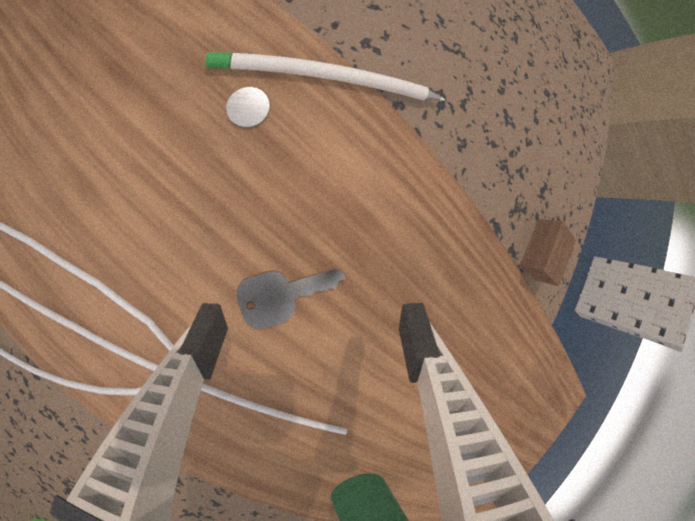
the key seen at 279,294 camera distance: 12.6 centimeters.
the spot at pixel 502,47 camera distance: 14.8 centimeters.
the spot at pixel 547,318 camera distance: 19.2 centimeters.
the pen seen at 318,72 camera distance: 11.3 centimeters.
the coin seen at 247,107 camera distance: 11.1 centimeters.
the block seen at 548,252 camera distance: 15.6 centimeters.
